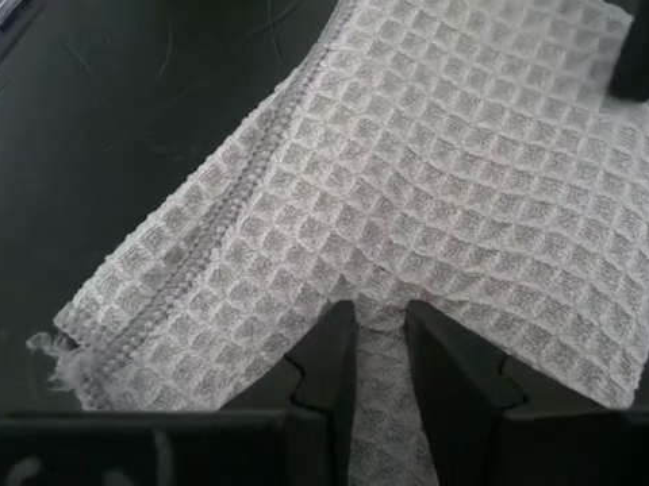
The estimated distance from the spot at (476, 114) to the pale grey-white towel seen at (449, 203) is 29 millimetres.
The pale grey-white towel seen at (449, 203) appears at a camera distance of 121 millimetres.
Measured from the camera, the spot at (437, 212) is 120 millimetres away.
